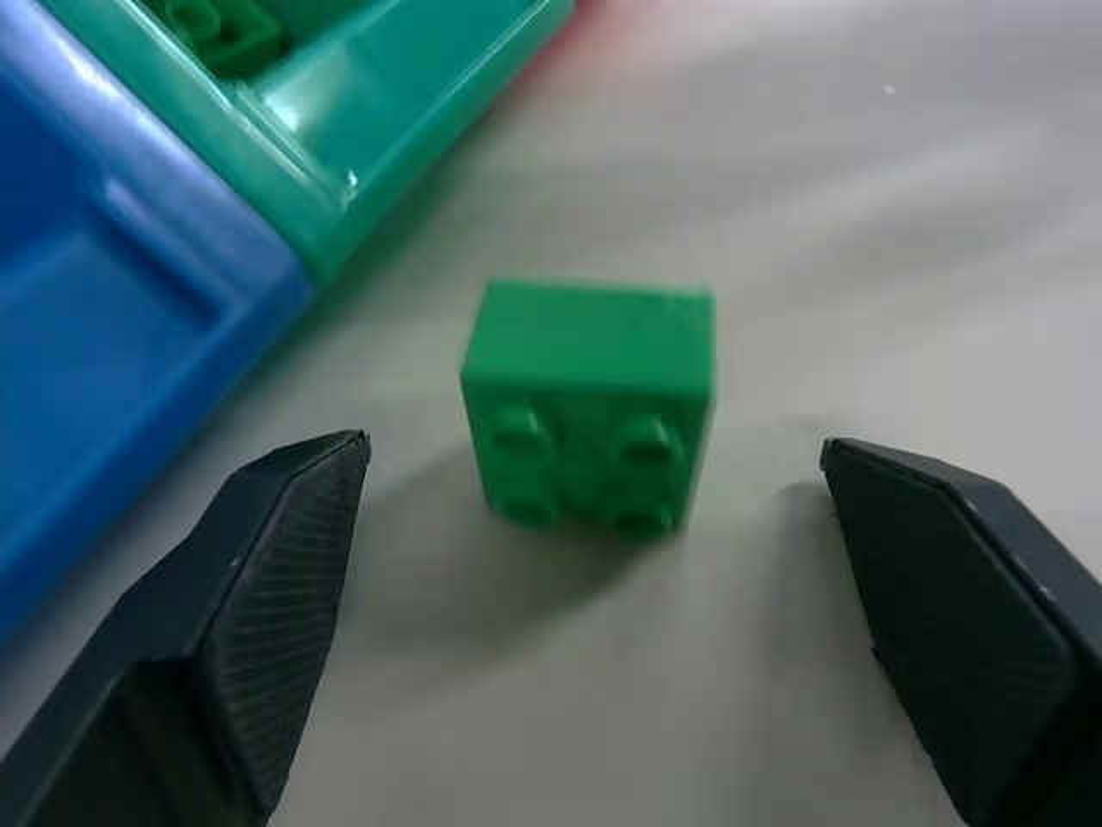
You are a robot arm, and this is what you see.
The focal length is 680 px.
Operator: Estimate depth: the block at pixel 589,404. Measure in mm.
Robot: 91 mm.
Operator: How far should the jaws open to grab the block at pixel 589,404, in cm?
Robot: 3.3 cm.
